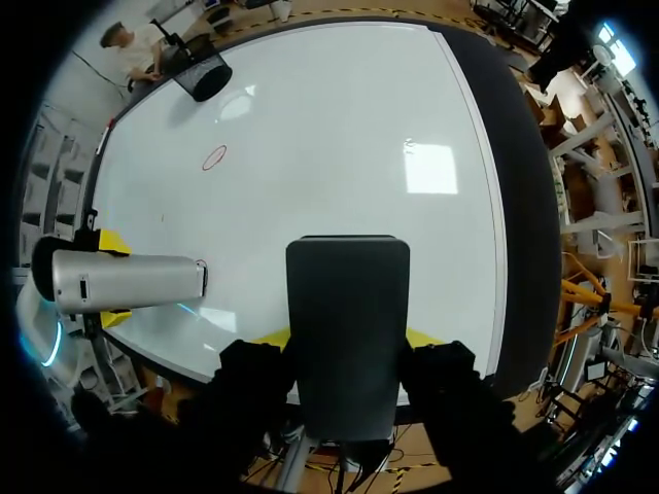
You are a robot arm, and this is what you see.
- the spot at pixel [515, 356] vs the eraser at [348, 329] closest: the eraser at [348, 329]
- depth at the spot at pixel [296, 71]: 22.7 centimeters
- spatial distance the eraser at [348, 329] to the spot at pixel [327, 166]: 18.1 centimeters
